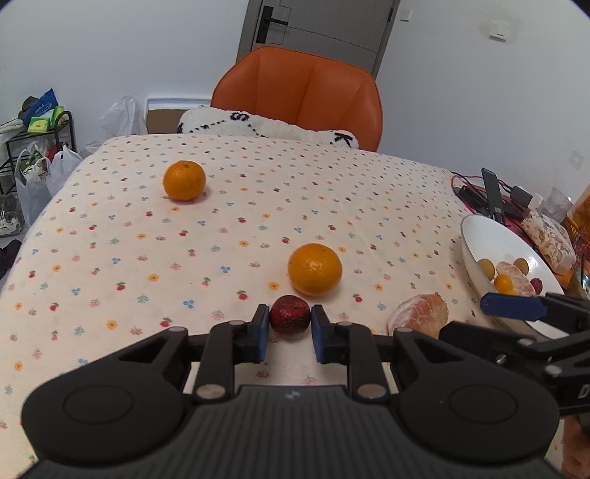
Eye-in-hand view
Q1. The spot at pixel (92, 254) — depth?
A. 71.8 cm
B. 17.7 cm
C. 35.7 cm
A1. B. 17.7 cm

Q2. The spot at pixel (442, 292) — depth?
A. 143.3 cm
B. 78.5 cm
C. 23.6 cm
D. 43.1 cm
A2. C. 23.6 cm

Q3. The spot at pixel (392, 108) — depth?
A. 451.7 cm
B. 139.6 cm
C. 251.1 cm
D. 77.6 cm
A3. B. 139.6 cm

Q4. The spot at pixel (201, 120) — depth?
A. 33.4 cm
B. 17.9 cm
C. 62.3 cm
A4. C. 62.3 cm

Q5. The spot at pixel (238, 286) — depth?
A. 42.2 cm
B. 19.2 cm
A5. B. 19.2 cm

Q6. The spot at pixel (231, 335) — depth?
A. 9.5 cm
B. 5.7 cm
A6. A. 9.5 cm

